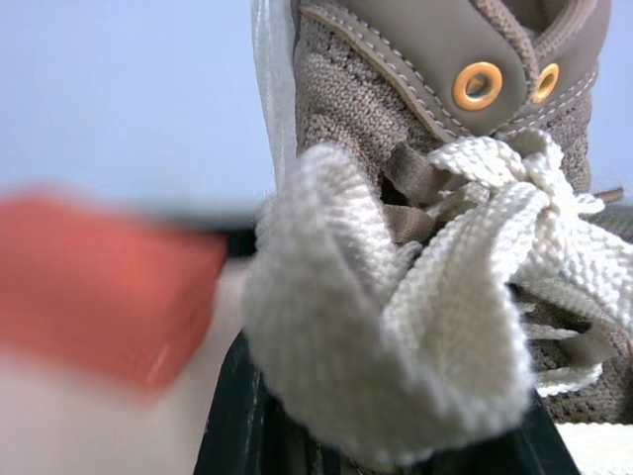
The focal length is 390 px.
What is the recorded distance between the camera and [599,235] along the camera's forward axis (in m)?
0.07

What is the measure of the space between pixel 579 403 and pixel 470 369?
4.0 centimetres

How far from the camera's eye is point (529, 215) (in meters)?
0.06

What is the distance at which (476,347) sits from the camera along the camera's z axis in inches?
2.48

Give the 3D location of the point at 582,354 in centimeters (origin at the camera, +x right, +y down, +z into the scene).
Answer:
(5.5, 2.5, 8.0)

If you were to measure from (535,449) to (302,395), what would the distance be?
0.117ft

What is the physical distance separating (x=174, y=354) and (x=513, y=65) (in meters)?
0.32

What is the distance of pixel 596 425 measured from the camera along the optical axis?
7.9cm

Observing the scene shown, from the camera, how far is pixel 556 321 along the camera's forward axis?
0.08 meters

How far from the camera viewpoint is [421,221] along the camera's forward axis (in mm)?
73

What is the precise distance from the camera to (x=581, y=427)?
7.8 cm

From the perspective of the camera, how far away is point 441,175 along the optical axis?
0.238 feet

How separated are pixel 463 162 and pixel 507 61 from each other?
0.02 m

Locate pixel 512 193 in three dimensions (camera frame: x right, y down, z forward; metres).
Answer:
(0.033, -0.007, 0.066)

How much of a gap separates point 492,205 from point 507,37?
32 millimetres

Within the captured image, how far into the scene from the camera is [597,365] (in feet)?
0.26

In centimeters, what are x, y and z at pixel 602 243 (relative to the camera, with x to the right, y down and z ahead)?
(4.9, 0.1, 6.6)

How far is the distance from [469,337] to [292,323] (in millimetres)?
30
